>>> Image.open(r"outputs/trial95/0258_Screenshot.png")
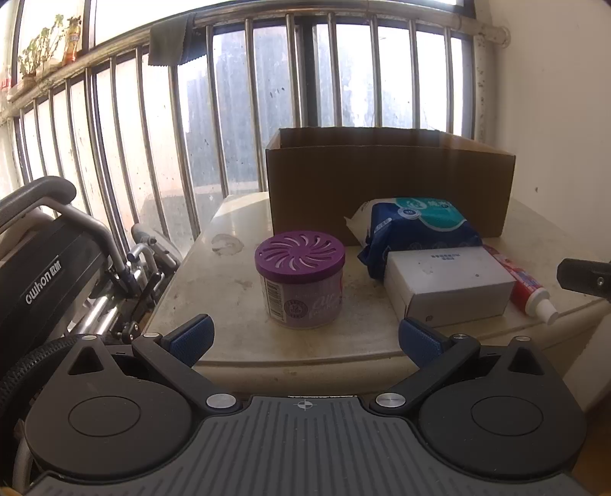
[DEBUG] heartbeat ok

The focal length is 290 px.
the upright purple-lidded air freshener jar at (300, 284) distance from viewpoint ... 20.6 centimeters
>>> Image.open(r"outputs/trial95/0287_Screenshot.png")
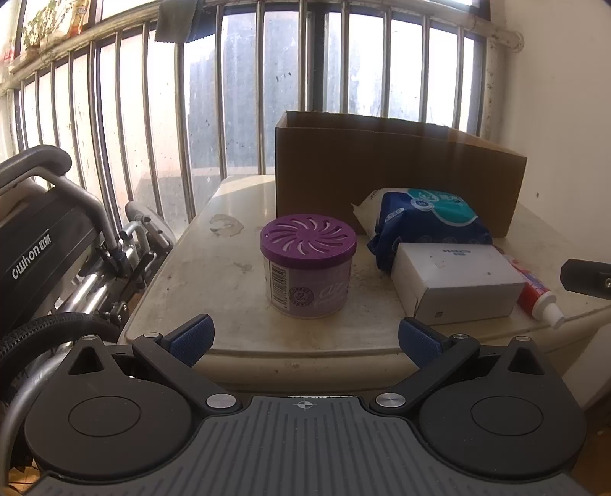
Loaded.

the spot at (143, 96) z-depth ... 75.2 centimeters
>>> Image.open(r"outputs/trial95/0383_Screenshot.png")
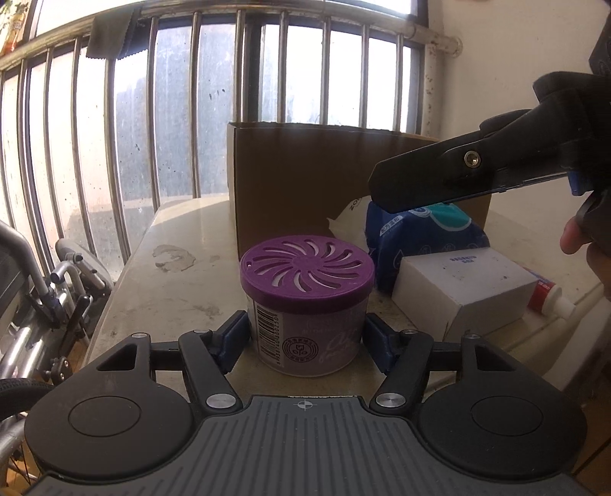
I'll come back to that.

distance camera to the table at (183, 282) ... 23.2 centimeters
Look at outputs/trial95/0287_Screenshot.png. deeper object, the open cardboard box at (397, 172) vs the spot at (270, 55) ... the spot at (270, 55)
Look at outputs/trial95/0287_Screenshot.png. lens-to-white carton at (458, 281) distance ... 19.3 centimeters
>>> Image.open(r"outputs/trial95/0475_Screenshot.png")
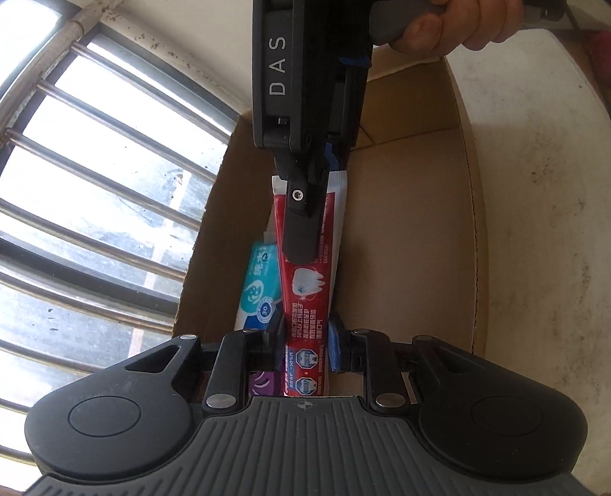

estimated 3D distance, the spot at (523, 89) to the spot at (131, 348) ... 73.0 centimeters
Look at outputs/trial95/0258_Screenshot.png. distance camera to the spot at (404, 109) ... 83.0 centimeters
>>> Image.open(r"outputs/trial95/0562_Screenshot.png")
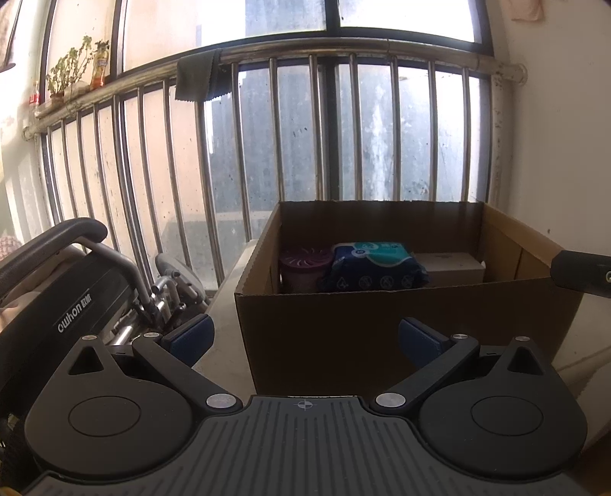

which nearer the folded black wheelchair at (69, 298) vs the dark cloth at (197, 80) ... the folded black wheelchair
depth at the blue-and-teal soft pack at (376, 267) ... 31.7 centimeters
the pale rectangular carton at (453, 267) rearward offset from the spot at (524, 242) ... 7.6 centimeters
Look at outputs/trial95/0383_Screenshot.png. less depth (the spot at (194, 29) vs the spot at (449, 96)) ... the spot at (194, 29)
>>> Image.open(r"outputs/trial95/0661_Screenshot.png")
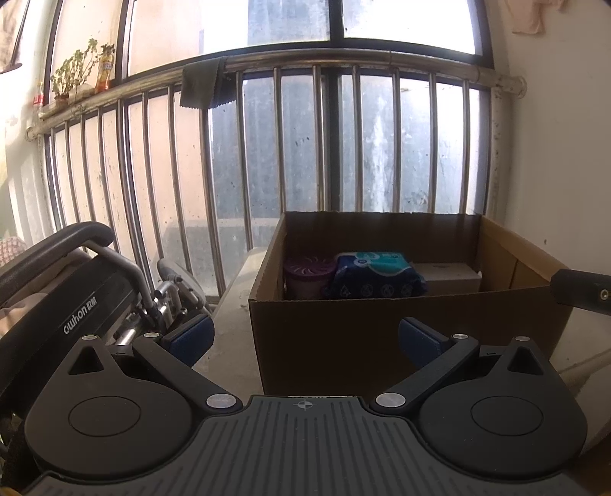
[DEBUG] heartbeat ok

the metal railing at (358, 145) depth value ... 80.5 centimeters
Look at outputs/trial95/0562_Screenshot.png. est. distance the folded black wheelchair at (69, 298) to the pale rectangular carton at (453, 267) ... 53.6 centimeters
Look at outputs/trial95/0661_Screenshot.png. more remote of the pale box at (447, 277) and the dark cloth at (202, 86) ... the dark cloth
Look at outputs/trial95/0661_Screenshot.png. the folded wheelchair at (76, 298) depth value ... 32.0 centimeters
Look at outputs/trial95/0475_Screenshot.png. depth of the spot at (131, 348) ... 49.7 centimeters
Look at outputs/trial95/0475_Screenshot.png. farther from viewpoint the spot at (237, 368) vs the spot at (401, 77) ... the spot at (401, 77)
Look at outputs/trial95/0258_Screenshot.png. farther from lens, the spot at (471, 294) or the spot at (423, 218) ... the spot at (423, 218)
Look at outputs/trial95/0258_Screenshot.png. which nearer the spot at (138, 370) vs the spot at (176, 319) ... the spot at (138, 370)
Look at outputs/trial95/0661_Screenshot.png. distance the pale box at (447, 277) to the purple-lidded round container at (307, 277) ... 18.8 centimeters
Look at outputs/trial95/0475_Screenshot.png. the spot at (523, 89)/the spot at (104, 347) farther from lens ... the spot at (104, 347)
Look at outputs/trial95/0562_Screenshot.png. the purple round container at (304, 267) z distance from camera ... 32.9 centimeters
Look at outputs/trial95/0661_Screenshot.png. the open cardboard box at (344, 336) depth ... 18.6 centimeters
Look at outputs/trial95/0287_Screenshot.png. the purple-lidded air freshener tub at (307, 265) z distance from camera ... 18.9 centimeters
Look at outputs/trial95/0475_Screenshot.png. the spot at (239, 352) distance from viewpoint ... 8.7 centimeters
